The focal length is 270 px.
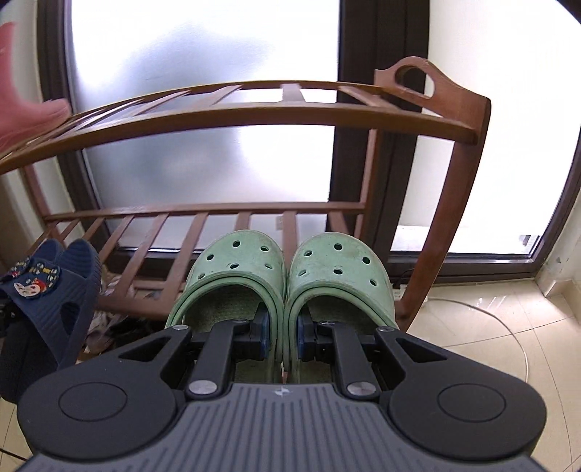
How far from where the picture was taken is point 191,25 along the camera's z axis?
0.458 metres

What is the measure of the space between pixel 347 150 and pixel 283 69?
253mm

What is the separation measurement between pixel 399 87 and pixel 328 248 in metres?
0.247

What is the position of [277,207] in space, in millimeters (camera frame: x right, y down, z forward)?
(-9, -57, 424)

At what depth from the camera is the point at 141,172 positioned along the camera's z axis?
0.701m

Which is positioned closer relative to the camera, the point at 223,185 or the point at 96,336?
the point at 96,336

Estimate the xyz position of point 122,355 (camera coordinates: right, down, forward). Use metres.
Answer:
(-0.049, 0.034, 0.067)

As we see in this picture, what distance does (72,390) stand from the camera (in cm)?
4.3

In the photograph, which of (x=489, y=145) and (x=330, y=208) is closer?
(x=330, y=208)

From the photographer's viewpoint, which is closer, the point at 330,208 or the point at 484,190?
the point at 330,208

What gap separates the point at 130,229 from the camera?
0.841 metres

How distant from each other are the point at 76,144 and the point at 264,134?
1.800 ft

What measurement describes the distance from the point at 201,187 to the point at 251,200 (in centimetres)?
14.7

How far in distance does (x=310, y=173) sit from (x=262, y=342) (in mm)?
649

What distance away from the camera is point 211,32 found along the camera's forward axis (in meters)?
0.476

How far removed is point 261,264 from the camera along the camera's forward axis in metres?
0.133

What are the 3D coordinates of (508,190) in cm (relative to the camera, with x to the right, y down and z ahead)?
(75.2, -17.9, 66.0)

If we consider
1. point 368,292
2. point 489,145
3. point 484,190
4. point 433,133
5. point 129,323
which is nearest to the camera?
point 368,292

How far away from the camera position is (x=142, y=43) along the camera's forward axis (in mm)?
472

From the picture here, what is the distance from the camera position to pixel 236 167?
0.694 m

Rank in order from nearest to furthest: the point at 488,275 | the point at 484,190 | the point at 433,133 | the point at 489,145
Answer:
the point at 433,133
the point at 489,145
the point at 484,190
the point at 488,275

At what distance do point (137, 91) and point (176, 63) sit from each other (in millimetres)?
133

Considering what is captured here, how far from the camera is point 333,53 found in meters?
0.507
